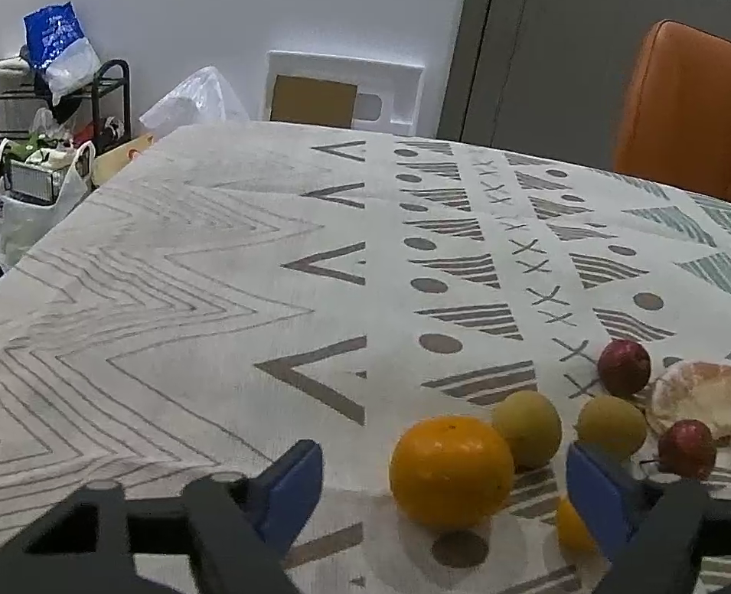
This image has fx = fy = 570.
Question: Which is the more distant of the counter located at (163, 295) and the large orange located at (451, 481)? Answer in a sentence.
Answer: Of the counter located at (163, 295) and the large orange located at (451, 481), the more distant from the viewpoint is the counter.

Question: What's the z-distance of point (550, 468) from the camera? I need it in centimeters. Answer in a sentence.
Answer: Along the camera's viewing axis, point (550, 468) is 19.5 cm out.

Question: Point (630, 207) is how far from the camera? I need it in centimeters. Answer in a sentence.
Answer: Along the camera's viewing axis, point (630, 207) is 40.5 cm out.

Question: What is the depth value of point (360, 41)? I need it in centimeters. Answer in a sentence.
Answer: The camera is separated from point (360, 41) by 153.1 cm.

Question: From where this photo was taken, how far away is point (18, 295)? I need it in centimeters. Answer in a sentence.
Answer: As far as I can tell, point (18, 295) is 24.5 cm from the camera.

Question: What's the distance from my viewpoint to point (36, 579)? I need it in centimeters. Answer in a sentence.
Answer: The distance between the lens and point (36, 579) is 6.1 cm.

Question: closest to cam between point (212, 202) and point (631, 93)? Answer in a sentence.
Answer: The nearer to the camera, of point (212, 202) and point (631, 93), is point (212, 202).

